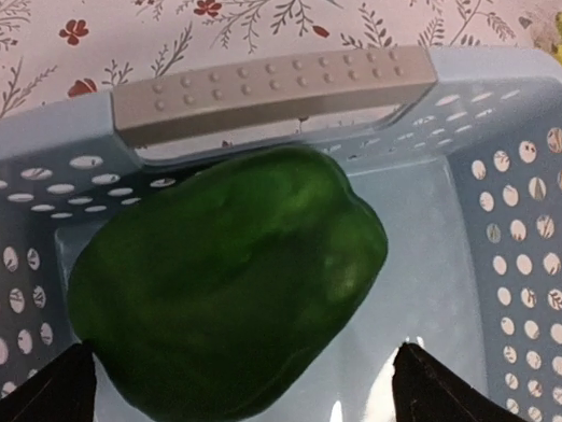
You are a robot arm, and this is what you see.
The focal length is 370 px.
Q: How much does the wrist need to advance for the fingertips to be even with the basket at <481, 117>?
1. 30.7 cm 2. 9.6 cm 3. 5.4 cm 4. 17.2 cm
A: 3. 5.4 cm
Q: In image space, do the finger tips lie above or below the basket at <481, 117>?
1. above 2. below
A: 2. below
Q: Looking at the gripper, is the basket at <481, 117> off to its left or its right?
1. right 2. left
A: 1. right
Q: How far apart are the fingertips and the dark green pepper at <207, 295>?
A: 3.1 cm
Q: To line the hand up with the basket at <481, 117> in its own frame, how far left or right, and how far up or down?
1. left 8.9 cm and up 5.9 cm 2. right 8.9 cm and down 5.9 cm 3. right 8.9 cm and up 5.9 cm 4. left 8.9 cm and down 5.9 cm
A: 3. right 8.9 cm and up 5.9 cm
